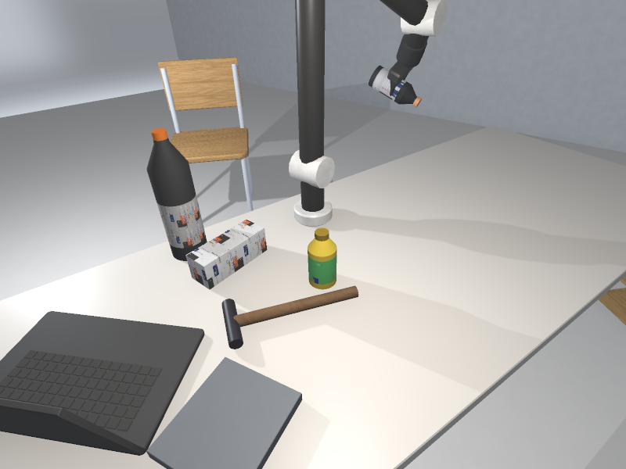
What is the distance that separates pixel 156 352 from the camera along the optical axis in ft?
2.291

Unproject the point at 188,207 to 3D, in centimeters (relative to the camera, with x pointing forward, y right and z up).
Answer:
(86.0, -28.1, 6.1)

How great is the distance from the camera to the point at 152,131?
783 mm

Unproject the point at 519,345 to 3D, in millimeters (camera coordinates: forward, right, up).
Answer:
(703, 381, -205)

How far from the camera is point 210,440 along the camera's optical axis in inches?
21.94

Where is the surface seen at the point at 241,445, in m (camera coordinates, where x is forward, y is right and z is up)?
(0.551, -0.103, -0.304)

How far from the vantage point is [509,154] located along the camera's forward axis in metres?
1.384

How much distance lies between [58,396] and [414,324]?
638mm

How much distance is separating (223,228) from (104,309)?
353 millimetres

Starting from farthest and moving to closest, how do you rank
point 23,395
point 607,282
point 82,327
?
point 607,282
point 82,327
point 23,395

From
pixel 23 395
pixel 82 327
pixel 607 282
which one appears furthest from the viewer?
pixel 607 282

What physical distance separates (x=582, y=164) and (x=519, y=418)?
0.887 meters

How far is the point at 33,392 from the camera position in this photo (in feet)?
2.088

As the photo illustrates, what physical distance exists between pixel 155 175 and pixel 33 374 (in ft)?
1.386

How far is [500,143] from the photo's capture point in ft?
4.815

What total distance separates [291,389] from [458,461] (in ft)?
2.823

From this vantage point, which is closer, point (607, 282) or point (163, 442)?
point (163, 442)

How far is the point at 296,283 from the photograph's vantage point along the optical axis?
856mm

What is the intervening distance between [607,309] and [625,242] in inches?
36.59

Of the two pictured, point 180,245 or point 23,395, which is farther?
point 180,245

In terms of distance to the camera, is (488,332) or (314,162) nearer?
(488,332)

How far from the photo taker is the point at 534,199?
1.123m

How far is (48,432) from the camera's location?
518mm
